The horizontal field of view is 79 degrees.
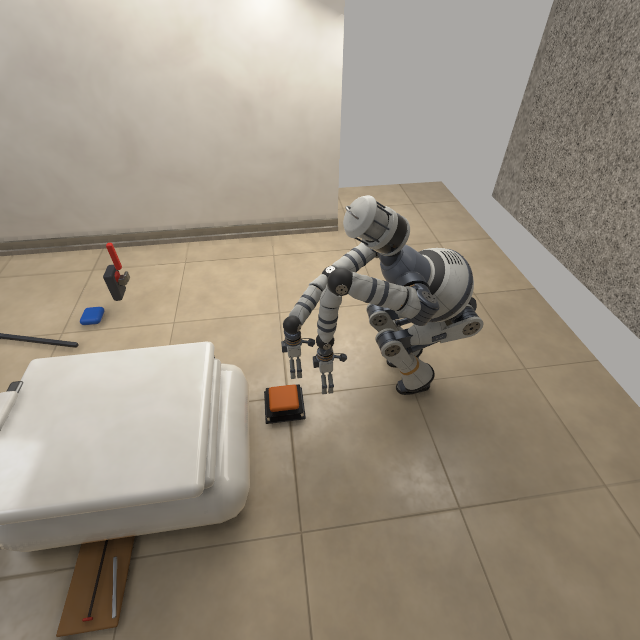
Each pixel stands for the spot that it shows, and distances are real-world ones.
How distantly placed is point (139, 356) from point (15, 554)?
0.78 m

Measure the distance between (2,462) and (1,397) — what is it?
0.27 metres

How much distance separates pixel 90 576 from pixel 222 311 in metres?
1.35

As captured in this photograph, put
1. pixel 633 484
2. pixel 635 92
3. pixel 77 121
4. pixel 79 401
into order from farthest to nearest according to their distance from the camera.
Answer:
pixel 77 121 → pixel 635 92 → pixel 633 484 → pixel 79 401

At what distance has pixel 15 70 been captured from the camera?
2.05m

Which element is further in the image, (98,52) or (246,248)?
(246,248)

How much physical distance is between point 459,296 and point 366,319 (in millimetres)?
857

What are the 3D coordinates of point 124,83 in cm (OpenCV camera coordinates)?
(-108.6, -131.4, 216.0)

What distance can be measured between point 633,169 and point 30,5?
10.348ft

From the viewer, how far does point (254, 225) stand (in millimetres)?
2836

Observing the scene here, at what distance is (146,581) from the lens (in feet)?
4.25

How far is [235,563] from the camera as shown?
4.373 feet

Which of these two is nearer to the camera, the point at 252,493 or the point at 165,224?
the point at 252,493

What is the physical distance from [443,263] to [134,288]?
1902 millimetres

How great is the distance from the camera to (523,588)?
4.198 ft

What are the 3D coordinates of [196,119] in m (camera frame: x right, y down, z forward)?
(-0.741, -1.203, 2.332)

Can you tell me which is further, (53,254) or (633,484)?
(53,254)

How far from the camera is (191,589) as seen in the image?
1278 mm

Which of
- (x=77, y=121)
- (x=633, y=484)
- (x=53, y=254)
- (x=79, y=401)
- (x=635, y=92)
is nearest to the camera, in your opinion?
(x=79, y=401)

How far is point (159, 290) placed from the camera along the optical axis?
2.42 metres

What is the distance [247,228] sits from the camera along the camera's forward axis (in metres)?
2.84

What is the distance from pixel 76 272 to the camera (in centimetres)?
256.1

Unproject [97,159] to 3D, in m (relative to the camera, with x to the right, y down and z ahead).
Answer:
(-1.376, -0.993, 2.404)
